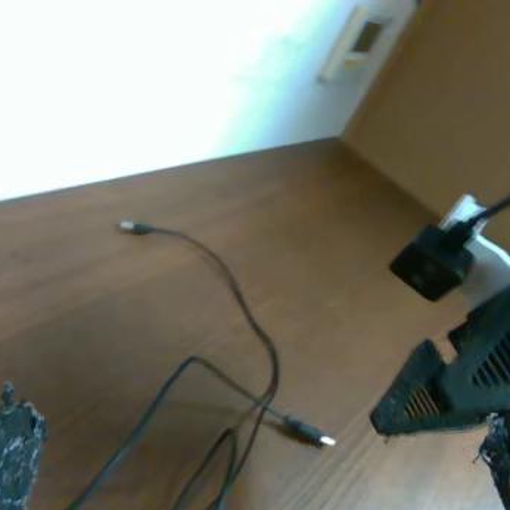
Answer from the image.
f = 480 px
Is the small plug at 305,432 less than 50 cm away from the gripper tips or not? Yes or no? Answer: Yes
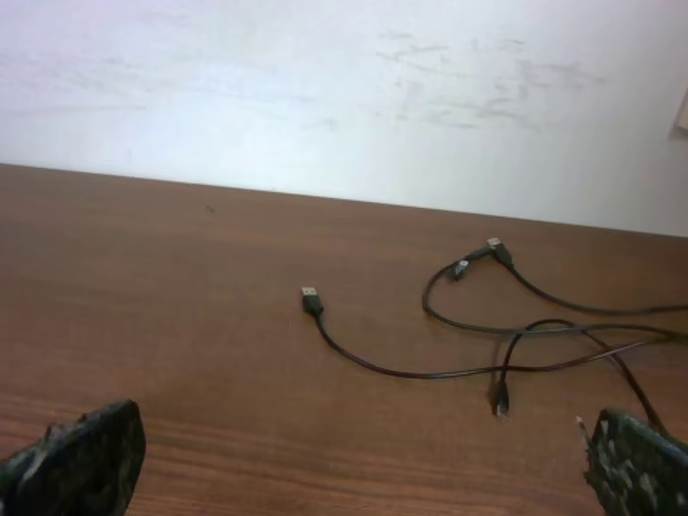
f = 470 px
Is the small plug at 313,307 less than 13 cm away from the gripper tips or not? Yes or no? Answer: No
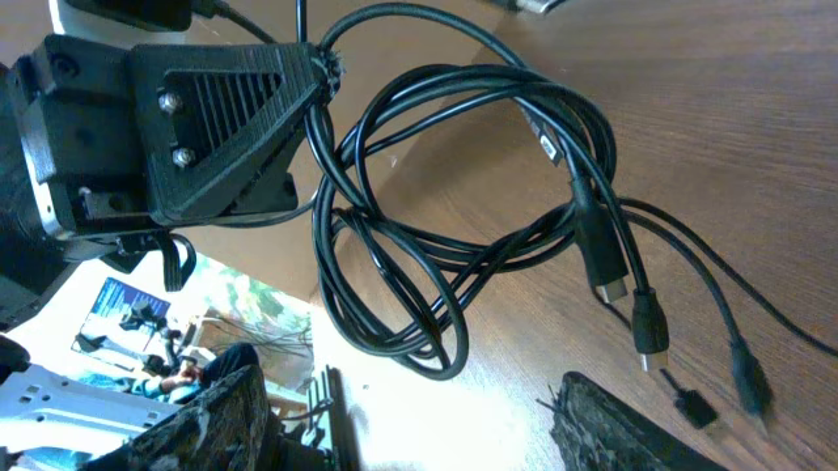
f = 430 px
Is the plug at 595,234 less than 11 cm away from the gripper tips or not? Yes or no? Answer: Yes
